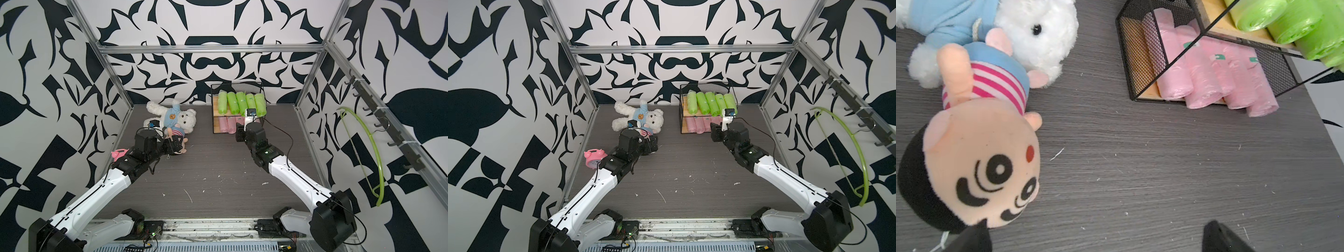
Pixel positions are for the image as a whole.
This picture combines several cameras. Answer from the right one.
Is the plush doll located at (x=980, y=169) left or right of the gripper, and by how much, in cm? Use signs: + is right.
-8.2
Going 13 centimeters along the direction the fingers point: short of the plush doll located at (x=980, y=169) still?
No
